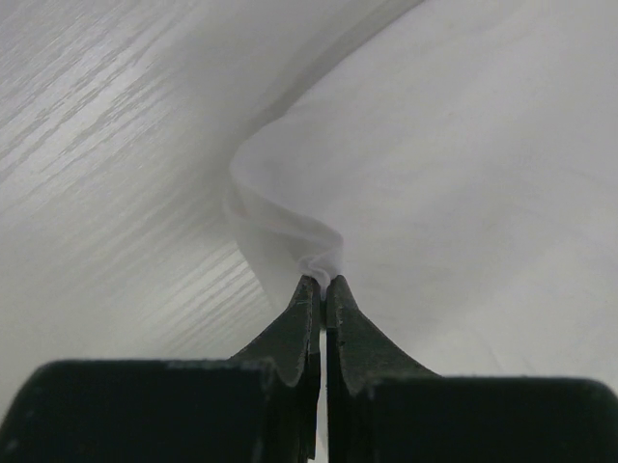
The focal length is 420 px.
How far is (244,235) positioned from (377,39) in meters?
0.096

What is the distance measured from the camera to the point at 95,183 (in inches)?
6.19

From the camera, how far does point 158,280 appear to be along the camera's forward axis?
0.175m

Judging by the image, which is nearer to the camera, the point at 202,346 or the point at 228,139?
the point at 228,139

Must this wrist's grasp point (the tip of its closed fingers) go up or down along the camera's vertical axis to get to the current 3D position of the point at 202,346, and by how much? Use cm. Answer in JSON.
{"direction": "down", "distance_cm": 3.4}

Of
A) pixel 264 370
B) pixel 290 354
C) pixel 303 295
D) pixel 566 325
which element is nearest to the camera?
pixel 264 370

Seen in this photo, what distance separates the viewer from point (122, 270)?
170mm

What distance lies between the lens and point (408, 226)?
0.641 ft

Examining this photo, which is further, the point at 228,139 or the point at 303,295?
the point at 228,139

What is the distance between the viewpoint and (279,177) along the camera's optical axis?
0.173m

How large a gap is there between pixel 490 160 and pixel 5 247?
20.5cm

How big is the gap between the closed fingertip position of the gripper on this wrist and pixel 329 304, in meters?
0.037

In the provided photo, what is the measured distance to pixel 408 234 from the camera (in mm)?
197

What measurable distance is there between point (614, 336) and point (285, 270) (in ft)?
0.746

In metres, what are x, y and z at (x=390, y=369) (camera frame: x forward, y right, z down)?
(0.073, 0.014, 0.024)

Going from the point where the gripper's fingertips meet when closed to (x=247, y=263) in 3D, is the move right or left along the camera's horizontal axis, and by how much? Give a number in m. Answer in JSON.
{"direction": "left", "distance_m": 0.032}

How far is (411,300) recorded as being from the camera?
8.28 inches

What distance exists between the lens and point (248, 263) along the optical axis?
7.16 inches

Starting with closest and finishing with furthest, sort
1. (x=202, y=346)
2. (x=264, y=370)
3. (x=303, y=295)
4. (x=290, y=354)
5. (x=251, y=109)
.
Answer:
1. (x=264, y=370)
2. (x=290, y=354)
3. (x=303, y=295)
4. (x=251, y=109)
5. (x=202, y=346)

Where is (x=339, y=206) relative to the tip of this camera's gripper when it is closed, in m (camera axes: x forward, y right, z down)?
(0.034, 0.008, -0.030)

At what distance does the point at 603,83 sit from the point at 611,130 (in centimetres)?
2.6

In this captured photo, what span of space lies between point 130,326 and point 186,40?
11.7cm

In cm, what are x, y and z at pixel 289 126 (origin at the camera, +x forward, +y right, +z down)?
(16.7, -0.8, -4.2)

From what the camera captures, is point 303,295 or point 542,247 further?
point 542,247

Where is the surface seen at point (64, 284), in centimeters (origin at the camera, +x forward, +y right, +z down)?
(16.7, -9.6, 2.1)

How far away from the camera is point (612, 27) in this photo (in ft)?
0.612

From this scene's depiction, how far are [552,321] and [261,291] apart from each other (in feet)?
0.580
